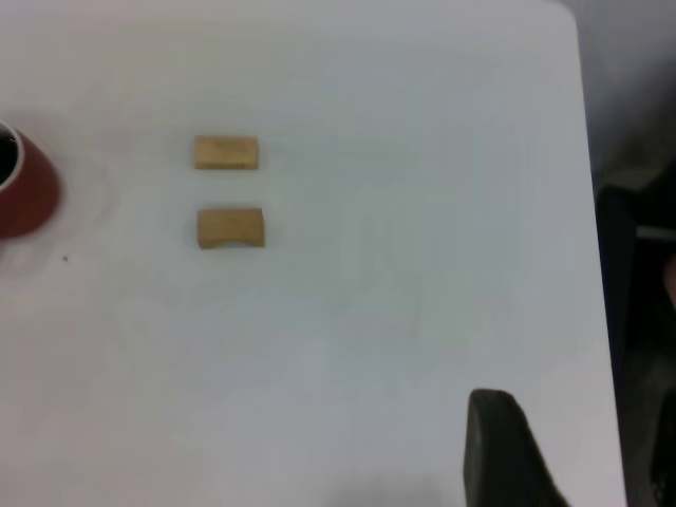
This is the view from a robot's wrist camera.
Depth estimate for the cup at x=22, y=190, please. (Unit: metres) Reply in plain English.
The distance from the camera to the cup at x=22, y=190 is 0.554 metres.

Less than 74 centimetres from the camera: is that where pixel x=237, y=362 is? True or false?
True

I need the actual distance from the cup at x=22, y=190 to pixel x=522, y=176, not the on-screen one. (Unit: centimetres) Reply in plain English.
The straight-line distance between the cup at x=22, y=190 and pixel x=522, y=176 is 47.6 centimetres.

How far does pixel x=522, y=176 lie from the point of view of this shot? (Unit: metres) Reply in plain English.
Measured from the camera, pixel x=522, y=176 is 0.668 metres away.

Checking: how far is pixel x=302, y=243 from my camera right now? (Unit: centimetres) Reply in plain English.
The depth of pixel x=302, y=243 is 62.6 centimetres.

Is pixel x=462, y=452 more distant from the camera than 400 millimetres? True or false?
True

